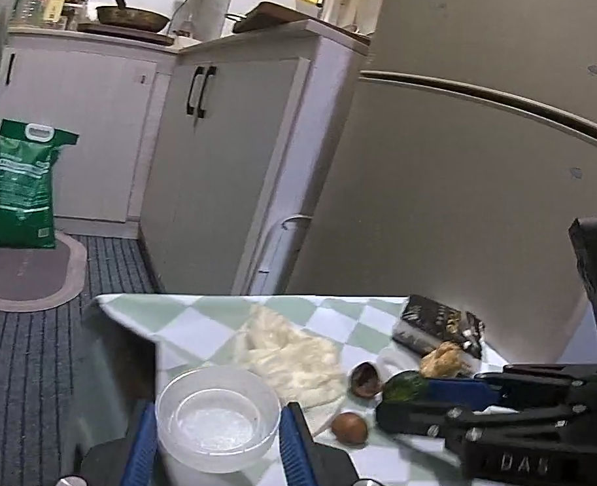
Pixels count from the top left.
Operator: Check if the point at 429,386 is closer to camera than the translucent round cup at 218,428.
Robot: No.
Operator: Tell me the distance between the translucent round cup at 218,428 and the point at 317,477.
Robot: 4.3 cm.
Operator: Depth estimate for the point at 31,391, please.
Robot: 59.8 cm.
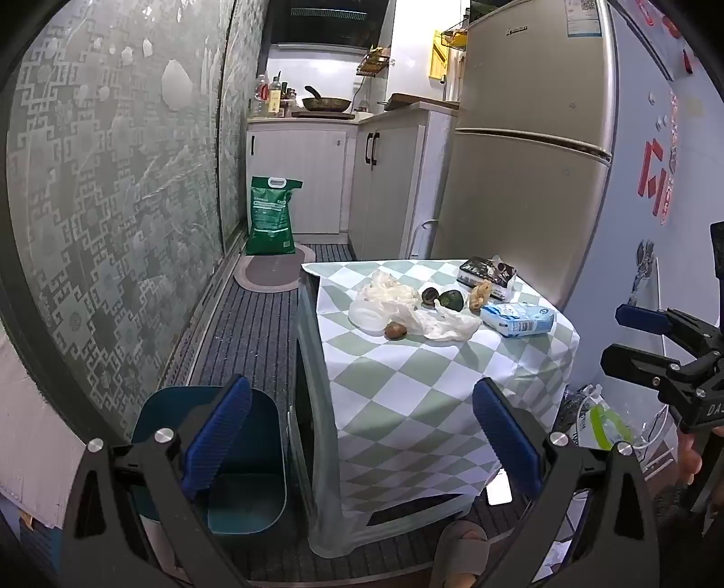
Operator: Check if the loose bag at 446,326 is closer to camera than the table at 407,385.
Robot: No.
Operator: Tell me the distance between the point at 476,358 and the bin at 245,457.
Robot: 47.3 cm.
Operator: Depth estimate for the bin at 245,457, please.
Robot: 44.9 cm.
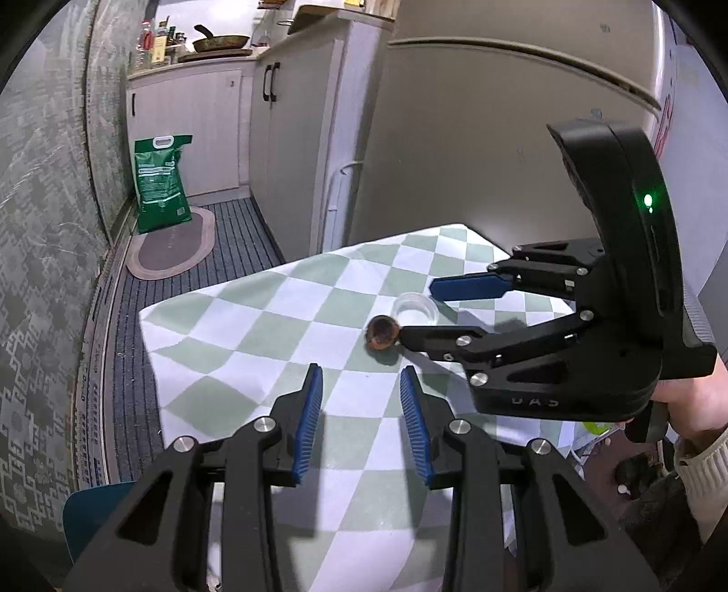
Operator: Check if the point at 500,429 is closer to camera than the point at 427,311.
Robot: Yes.
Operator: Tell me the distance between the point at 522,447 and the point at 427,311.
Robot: 12.8 cm.
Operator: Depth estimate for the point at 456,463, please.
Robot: 6.4 cm.
